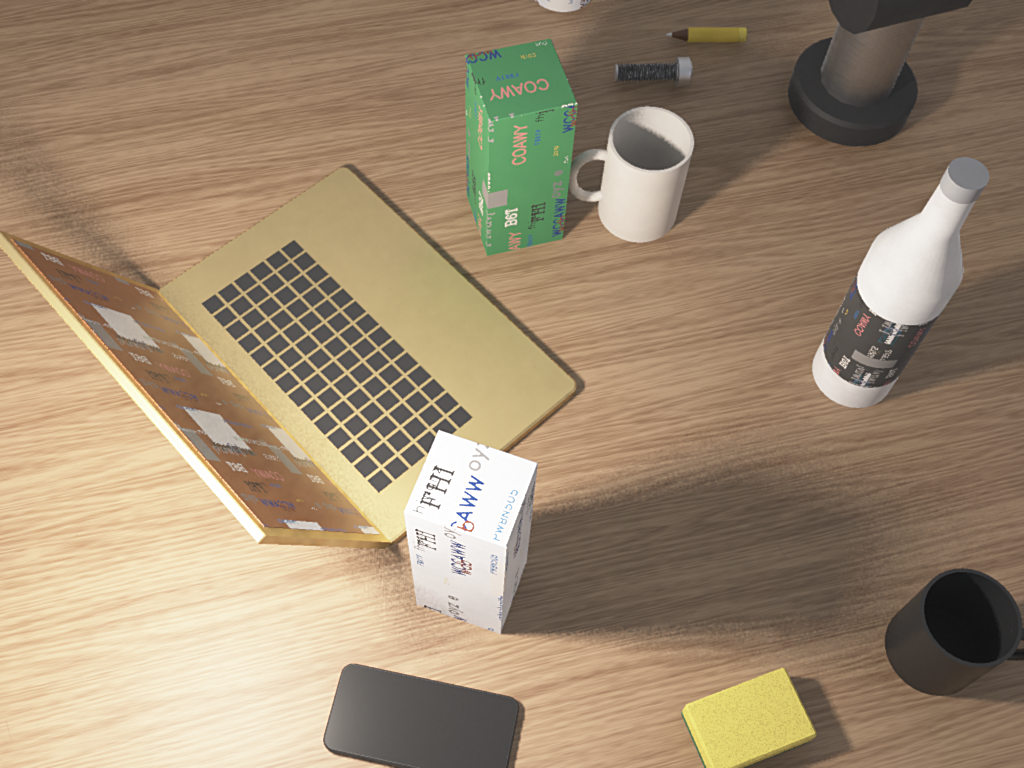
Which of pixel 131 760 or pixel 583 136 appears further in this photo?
pixel 583 136

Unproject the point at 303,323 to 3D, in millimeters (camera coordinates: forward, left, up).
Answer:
(1121, 197, 57)

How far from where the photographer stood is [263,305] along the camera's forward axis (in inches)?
44.45

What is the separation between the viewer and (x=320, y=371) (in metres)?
1.10

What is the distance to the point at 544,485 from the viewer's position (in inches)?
41.86

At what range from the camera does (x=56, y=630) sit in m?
0.99

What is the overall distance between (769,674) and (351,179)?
0.63 meters

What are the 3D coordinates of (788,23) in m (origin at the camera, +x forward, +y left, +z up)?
(1.341, -0.313, 0.408)

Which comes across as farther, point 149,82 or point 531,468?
point 149,82

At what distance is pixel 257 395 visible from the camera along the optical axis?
1084 millimetres

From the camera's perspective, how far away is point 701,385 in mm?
1116

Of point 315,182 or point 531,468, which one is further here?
point 315,182

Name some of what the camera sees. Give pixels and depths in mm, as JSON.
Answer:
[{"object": "box", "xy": [518, 144], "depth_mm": 1039}, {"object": "phone", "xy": [418, 721], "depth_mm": 954}]

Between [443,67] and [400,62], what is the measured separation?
0.156ft

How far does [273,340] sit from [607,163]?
1.177ft

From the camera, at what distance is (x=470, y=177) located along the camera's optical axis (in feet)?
3.82

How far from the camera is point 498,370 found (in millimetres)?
1104

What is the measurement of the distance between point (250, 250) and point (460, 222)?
210 millimetres
